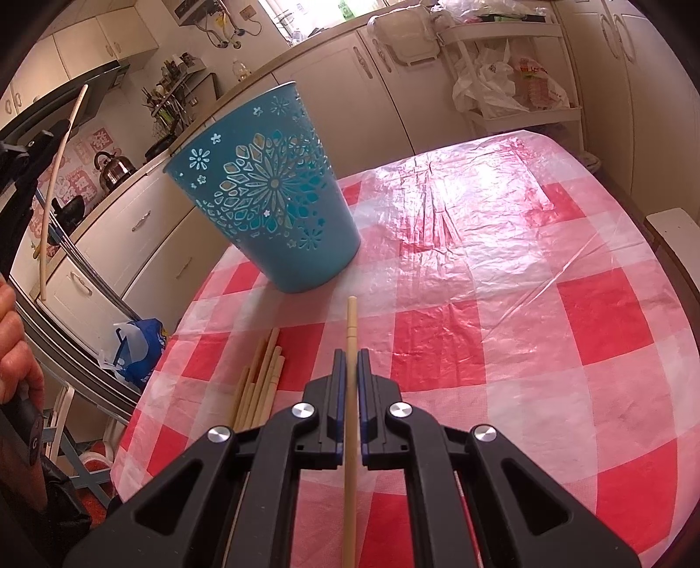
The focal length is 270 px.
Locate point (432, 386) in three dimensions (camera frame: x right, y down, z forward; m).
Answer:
(0.042, 0.050, 0.131)

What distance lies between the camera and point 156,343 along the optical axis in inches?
22.86

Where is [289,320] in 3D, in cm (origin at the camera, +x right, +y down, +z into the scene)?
(-5.2, 2.3, 21.7)

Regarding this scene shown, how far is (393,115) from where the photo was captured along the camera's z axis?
816mm

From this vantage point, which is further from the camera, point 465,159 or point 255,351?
point 465,159

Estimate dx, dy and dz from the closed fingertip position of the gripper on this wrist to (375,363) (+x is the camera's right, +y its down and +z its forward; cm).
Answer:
(1.3, 0.6, 2.8)

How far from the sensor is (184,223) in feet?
3.785

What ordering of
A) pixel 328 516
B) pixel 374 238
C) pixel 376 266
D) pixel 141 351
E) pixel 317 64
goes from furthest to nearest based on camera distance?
1. pixel 317 64
2. pixel 141 351
3. pixel 374 238
4. pixel 376 266
5. pixel 328 516

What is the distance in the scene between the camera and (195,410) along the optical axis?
191 mm

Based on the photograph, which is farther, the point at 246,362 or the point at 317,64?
the point at 317,64

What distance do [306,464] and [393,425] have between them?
2.9 centimetres

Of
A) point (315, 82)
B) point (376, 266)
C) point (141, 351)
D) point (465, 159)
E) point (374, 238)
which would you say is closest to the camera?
point (376, 266)

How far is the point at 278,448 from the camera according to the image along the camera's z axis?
0.061m

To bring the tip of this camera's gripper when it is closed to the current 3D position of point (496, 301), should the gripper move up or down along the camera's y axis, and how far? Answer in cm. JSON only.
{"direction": "up", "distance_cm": 3.1}

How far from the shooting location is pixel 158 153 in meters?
1.141

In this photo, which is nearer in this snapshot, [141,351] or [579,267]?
[579,267]

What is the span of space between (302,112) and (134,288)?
116.5cm

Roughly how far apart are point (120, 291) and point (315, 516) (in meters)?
1.208

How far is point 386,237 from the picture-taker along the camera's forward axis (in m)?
0.235

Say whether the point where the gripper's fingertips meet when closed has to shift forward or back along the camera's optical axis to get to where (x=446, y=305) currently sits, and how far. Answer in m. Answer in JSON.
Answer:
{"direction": "forward", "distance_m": 0.032}

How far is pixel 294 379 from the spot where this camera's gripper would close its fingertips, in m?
0.066

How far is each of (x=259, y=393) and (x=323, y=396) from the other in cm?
11.1

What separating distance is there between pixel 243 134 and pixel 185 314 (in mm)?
273

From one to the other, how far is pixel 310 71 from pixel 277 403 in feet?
3.416

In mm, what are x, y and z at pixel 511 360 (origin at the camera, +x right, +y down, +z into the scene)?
(82, 35, 118)

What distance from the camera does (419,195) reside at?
0.839 ft

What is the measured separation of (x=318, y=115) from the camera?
86.6 centimetres
